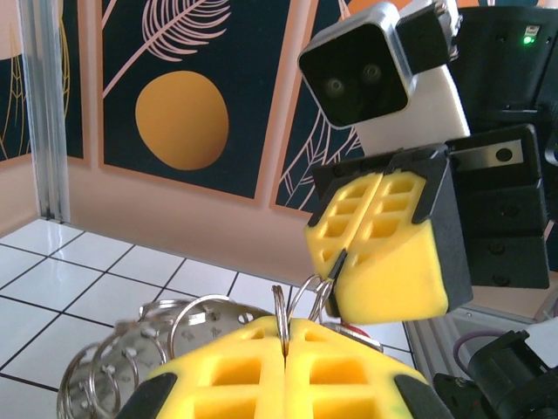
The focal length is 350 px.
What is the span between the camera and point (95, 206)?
72.1cm

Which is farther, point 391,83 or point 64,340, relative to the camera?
point 64,340

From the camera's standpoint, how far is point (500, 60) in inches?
6.83

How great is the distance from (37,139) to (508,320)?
3.160 feet

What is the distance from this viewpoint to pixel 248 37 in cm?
55.9

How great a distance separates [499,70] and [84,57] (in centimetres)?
66.0

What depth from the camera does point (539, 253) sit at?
0.140 metres

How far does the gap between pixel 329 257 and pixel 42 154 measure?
2.386ft

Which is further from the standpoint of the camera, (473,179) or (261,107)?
(261,107)

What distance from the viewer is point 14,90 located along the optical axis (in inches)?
22.93

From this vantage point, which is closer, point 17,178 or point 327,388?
point 327,388

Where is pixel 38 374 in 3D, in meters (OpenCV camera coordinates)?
(-0.267, 0.182, 0.382)

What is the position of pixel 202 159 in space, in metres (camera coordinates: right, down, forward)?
(-0.141, -0.098, 0.652)

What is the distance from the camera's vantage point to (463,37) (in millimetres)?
180

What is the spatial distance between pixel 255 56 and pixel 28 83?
0.406 m

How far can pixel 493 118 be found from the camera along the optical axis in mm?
181

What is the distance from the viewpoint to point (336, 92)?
15.6 centimetres

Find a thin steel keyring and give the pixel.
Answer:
[281,307]
